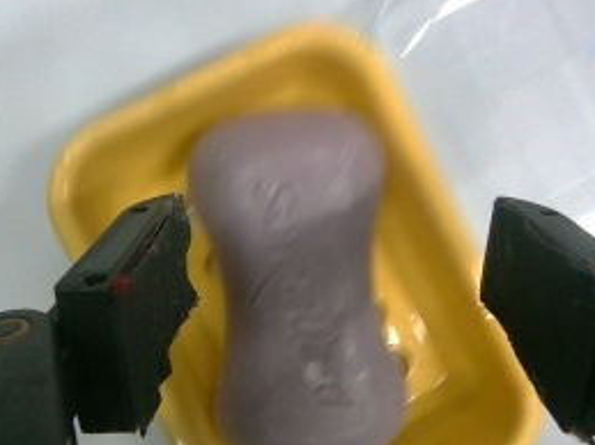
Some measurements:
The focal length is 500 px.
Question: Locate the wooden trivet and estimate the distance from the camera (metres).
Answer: Wooden trivet not found.

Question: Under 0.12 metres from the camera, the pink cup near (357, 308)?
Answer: No pink cup in view.

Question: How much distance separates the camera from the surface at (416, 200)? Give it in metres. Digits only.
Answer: 0.147

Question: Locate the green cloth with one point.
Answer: Not found.

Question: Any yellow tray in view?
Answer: Yes.

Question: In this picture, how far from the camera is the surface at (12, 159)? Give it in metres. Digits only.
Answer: 0.151

